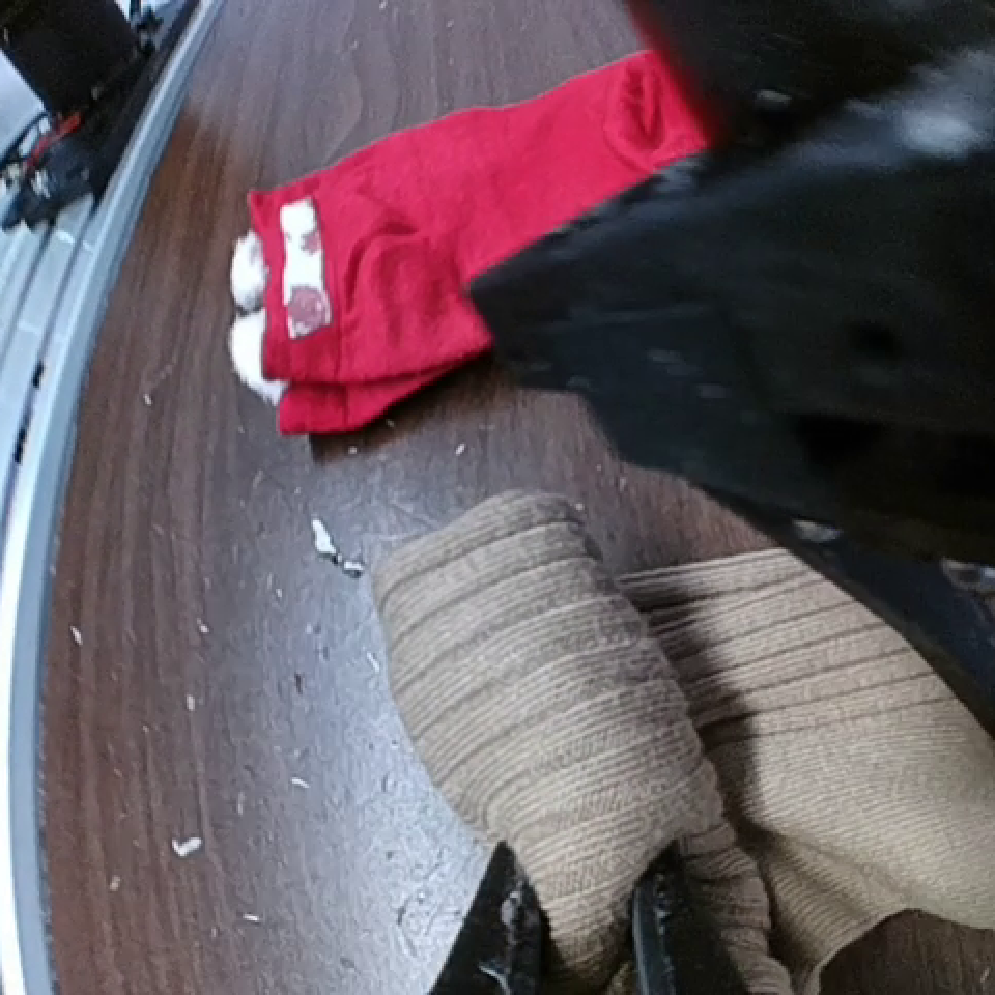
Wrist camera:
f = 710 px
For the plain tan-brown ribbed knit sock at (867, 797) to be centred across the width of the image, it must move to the left.
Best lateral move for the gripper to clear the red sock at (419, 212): right.
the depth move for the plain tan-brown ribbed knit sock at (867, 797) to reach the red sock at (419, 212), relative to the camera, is farther
